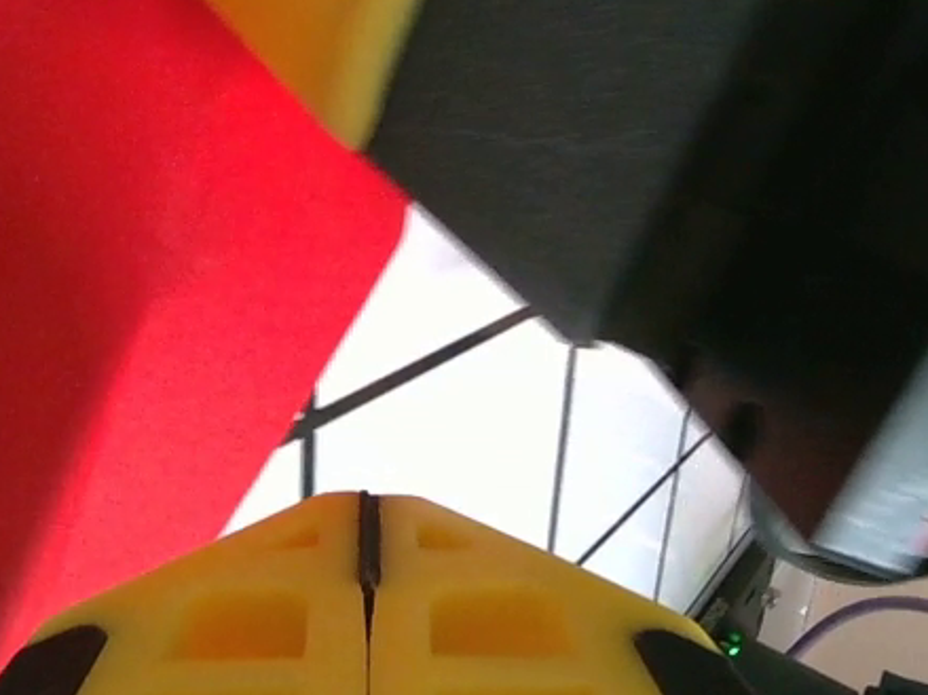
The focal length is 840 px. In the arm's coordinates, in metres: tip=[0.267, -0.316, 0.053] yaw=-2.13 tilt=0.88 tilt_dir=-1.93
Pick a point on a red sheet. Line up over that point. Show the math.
Red sheet: pixel (104, 256)
Going straight down, the gripper lands at: (143, 411)
Error right in the image ~ -0.005 m
Error up in the image ~ 0.024 m
Image right, in the arm's axes = (cos(yaw), sin(yaw)) = (cos(-2.13), sin(-2.13)) = (-0.531, -0.848)
Image up, in the arm's axes = (-sin(yaw), cos(yaw)) = (0.848, -0.531)
Move = error right * image right + error up * image up = -0.005 * (-0.531, -0.848) + 0.024 * (0.848, -0.531) = (0.023, -0.009) m
Goal = tip + move = (0.267, -0.316) + (0.023, -0.009) = (0.290, -0.325) m
Distance to move = sqrt(0.023**2 + (-0.009)**2) = 0.025 m
Lined up already (within 0.02 m)? 0.025 >= 0.02, so no
